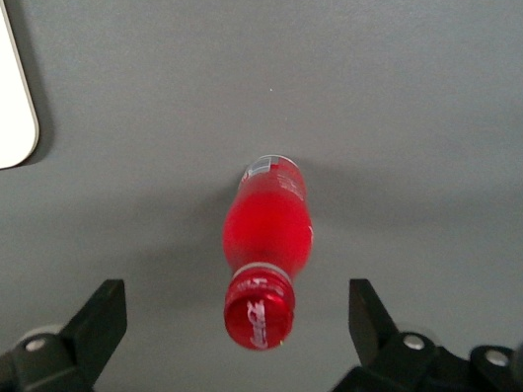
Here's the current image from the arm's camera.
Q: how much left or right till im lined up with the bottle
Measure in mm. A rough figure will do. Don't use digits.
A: Fourteen millimetres right.
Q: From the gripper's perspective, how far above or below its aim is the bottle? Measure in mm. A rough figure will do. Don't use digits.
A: Eleven millimetres up.
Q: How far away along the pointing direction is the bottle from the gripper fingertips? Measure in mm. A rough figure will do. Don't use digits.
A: Twenty-four millimetres.
